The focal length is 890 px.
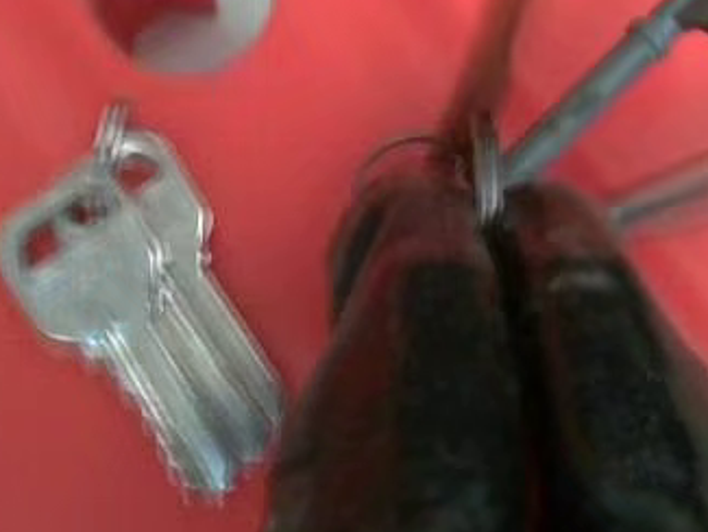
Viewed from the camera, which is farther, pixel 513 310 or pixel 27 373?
pixel 27 373

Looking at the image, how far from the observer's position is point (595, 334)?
0.213 ft

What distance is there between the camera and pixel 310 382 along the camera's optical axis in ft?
0.213

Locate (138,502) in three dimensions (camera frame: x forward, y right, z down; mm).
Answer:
(112, -26, 28)

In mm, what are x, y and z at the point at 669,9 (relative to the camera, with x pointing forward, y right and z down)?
(113, 43, -34)

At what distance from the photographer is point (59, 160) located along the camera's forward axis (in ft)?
0.392

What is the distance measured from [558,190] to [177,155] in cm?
5.2

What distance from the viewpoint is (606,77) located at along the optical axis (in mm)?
111

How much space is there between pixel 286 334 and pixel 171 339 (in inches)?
0.56

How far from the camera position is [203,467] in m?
0.111

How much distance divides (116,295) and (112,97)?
1.14 inches

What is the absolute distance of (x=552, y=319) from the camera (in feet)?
0.223

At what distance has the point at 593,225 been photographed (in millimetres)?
85

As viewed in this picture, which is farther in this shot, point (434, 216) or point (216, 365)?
point (216, 365)

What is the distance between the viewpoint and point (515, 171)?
109 millimetres

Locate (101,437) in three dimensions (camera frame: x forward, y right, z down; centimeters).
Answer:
(11.4, -3.1, 2.1)

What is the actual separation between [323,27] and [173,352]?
4.8cm

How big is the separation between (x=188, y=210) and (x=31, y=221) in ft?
0.068

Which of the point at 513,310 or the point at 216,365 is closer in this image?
the point at 513,310

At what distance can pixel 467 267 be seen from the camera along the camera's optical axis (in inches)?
2.82

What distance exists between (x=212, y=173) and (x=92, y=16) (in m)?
0.031
